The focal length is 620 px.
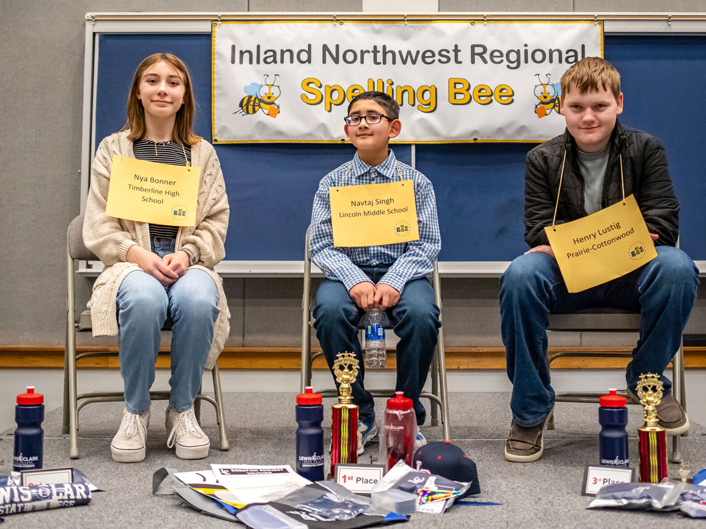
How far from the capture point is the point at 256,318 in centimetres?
335

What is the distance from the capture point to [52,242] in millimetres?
3393

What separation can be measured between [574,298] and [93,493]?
146 cm

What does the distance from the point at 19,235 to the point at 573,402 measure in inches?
118

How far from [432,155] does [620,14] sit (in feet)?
4.03

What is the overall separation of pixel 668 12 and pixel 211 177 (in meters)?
2.64

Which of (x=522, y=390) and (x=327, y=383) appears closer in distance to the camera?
(x=522, y=390)

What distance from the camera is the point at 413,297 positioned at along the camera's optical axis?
1.94 metres

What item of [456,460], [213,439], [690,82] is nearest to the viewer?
[456,460]

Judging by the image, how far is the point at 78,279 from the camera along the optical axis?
3.29 meters

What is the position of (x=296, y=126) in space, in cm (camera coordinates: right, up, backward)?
(-29, 72, -323)

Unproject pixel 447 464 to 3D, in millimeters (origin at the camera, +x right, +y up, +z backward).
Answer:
(225, -475, -1461)

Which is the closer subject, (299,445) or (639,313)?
(299,445)

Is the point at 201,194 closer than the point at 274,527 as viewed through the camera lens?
No

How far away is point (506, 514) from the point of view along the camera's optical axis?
1.33 m

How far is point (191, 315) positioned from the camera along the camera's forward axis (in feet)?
6.21

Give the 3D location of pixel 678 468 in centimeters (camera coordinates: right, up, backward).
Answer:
(91, -57, -171)

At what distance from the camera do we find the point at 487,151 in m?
3.24

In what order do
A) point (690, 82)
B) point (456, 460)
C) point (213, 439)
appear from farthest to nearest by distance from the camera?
point (690, 82)
point (213, 439)
point (456, 460)

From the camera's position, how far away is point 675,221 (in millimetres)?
1923

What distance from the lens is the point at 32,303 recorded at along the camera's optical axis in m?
3.38

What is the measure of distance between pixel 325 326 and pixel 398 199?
1.76ft

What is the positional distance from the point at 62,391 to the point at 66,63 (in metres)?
1.78
